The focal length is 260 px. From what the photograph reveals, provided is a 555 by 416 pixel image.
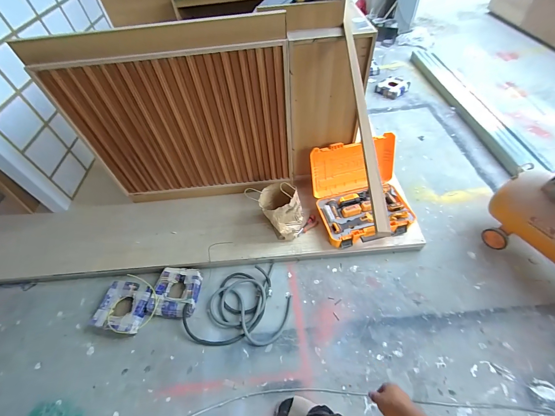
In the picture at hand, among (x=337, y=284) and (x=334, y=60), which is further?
(x=337, y=284)

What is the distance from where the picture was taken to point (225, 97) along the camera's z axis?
135.7 cm

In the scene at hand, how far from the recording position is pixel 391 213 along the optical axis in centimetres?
160.5

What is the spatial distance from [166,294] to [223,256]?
38.5 centimetres

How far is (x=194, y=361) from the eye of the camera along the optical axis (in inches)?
53.14

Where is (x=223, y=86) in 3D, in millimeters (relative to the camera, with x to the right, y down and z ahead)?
(-270, -611, 1314)

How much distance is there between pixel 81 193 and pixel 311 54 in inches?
78.06

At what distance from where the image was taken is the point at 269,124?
1.49 m

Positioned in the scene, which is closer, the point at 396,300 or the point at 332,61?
the point at 332,61

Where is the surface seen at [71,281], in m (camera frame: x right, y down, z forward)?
(-1.300, 0.467, 1.651)

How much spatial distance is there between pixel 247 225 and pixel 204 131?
0.63 metres

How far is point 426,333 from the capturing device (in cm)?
136.0

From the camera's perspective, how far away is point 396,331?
1.37m

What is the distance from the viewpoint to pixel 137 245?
174.4 centimetres

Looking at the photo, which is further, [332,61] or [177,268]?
[177,268]

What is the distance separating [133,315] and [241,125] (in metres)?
1.23

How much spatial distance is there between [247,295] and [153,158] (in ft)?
3.37

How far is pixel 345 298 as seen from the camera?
148.5 centimetres

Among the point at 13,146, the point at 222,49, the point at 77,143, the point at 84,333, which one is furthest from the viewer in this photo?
the point at 77,143

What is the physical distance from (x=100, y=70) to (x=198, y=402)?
1.64 meters

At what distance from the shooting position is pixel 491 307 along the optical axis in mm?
1385

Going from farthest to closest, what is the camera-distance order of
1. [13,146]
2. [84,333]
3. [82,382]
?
1. [13,146]
2. [84,333]
3. [82,382]

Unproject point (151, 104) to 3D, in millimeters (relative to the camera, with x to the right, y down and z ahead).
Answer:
(-667, -548, 1386)
